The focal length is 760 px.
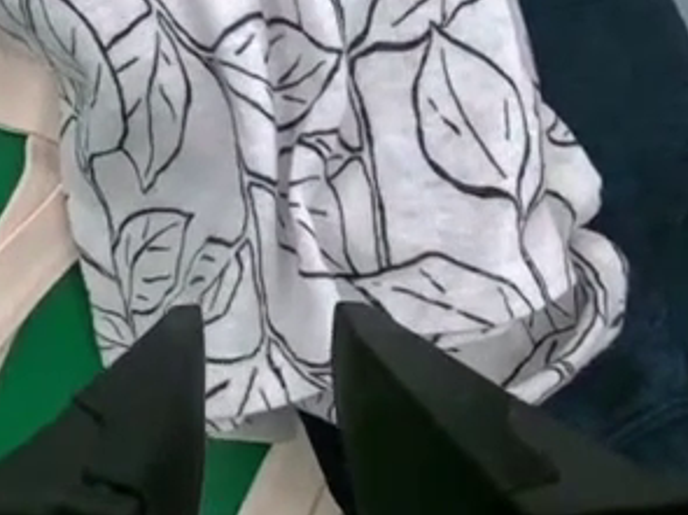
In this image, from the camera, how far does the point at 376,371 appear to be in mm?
90

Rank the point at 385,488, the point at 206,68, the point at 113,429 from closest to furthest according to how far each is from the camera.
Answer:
the point at 113,429 → the point at 385,488 → the point at 206,68

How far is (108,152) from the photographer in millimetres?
215

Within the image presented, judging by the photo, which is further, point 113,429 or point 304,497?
point 304,497

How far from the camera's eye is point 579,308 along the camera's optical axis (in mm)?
234

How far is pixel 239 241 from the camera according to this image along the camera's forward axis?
201 millimetres

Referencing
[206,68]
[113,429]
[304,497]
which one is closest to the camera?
[113,429]

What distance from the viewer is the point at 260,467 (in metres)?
0.29

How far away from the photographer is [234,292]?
20.5cm

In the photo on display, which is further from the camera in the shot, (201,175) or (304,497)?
(304,497)

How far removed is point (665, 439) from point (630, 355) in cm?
2.7

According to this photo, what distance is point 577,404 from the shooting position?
25.8cm

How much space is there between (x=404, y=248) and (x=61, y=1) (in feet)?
0.38

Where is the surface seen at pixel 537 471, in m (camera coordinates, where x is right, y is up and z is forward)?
(0.015, -0.017, 0.065)

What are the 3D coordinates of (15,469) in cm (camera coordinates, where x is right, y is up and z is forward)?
(-2.6, -1.7, 5.7)

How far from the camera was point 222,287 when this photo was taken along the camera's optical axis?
20.7 cm

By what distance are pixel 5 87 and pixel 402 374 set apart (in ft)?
0.71

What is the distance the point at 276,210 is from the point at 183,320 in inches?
4.36

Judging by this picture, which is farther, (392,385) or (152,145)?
(152,145)

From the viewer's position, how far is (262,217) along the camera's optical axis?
197mm

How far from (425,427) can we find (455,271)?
13.8 centimetres

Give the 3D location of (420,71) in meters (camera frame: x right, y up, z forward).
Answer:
(0.019, 0.049, 0.203)

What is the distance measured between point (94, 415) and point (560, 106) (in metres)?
0.23
